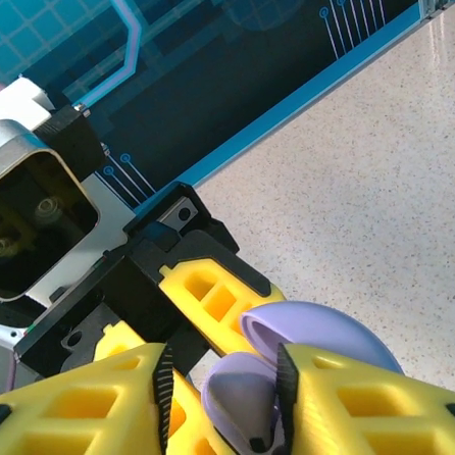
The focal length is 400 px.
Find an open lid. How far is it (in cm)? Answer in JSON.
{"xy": [324, 331], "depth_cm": 9.1}
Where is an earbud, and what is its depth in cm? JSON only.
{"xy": [243, 402], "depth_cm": 9.6}
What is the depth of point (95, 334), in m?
0.13
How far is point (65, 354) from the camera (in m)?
0.15
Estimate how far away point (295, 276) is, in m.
0.51
